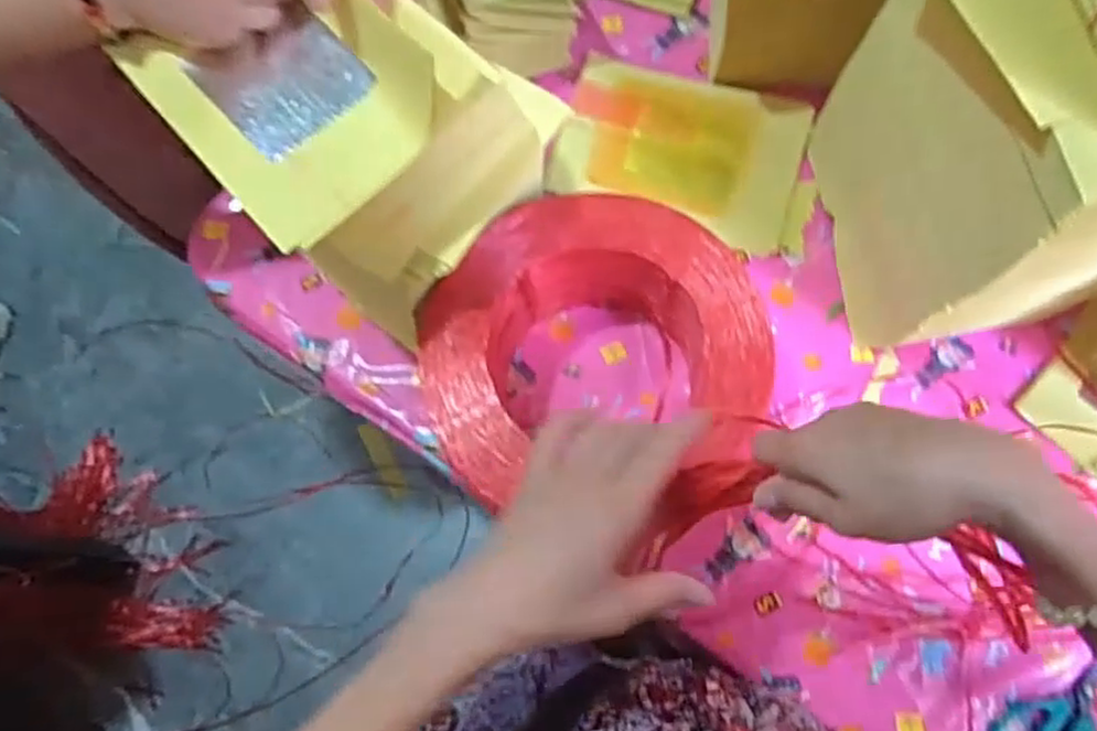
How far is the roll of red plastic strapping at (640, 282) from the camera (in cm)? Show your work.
Endpoints: (418, 370), (774, 370)
Actual size: about 28.9 cm
Apparent size = 774 - 418 = 356 px
Focal length: about 780 px
Distance = focal length * actual size / apparent size = 780 * 28.9 / 356 = 63.3 cm
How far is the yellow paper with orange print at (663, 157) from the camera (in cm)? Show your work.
Endpoints: (551, 148), (808, 217)
Actual size: about 26.2 cm
Apparent size = sqrt((808 - 551)^2 + (217 - 148)^2) = 266 px
Distance = focal length * actual size / apparent size = 780 * 26.2 / 266 = 76.8 cm
